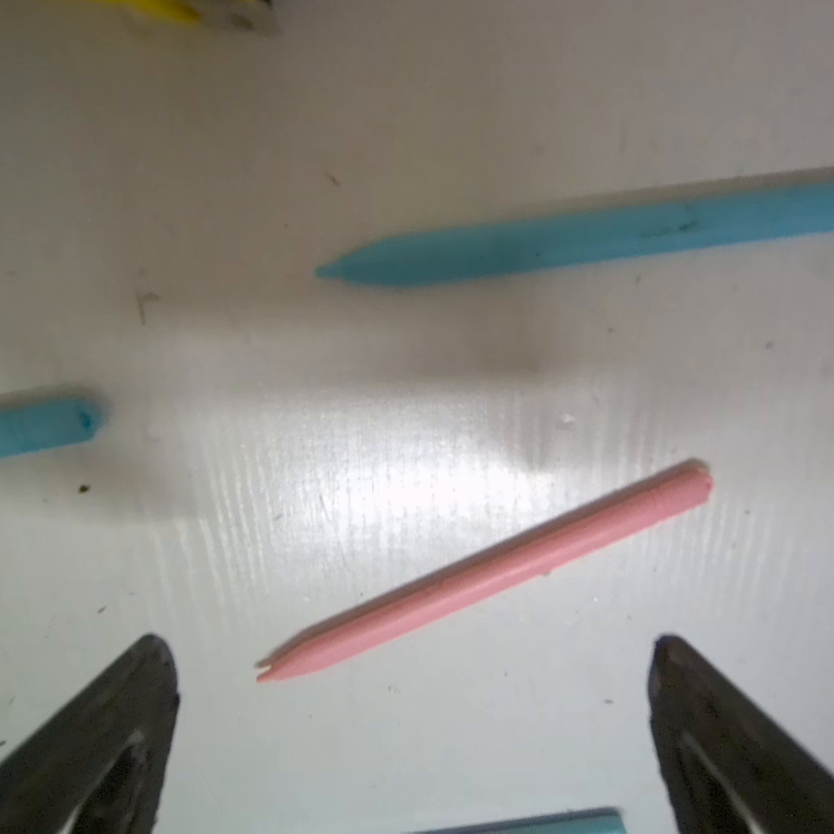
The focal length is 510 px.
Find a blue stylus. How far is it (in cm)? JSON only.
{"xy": [417, 258], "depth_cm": 9.6}
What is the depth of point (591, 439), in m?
0.117
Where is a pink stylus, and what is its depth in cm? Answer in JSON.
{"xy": [672, 491], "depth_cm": 12.4}
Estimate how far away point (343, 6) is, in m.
0.083
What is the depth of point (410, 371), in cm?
10.7
